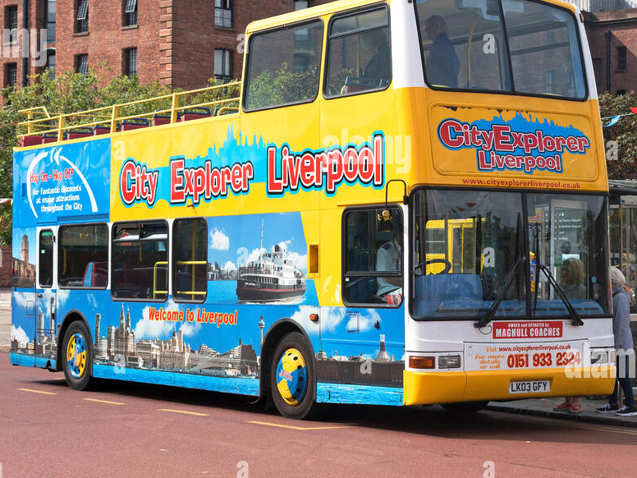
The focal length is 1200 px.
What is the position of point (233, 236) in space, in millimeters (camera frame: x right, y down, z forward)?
(-1033, -37, 14721)

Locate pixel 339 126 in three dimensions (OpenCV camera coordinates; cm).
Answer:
(22, -121, 1292)

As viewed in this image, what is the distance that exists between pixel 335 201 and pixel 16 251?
8.48 metres

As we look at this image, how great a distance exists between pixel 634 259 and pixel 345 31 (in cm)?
524

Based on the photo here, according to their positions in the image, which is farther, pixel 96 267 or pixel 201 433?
pixel 96 267

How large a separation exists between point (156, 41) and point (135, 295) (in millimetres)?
39940

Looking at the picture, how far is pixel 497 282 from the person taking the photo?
12.2 m

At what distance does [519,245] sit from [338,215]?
1.98 m

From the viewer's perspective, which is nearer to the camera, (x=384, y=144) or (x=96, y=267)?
(x=384, y=144)

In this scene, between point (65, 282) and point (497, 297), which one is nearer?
point (497, 297)

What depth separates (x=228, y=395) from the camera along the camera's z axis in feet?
55.8

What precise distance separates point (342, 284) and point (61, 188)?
7.16 m

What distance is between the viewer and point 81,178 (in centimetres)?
1799

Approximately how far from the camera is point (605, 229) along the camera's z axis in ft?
42.3

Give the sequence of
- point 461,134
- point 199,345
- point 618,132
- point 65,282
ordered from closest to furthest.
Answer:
point 461,134, point 199,345, point 65,282, point 618,132

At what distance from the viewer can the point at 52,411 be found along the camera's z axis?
1475 cm

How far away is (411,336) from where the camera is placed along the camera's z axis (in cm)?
1191

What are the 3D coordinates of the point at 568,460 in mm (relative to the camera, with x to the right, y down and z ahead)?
(2228, 1971, 10735)

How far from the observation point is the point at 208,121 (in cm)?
1520

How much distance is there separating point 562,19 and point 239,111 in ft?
13.3

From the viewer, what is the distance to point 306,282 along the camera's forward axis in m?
13.4

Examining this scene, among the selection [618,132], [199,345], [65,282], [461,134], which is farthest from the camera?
[618,132]

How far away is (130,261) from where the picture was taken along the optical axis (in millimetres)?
16786
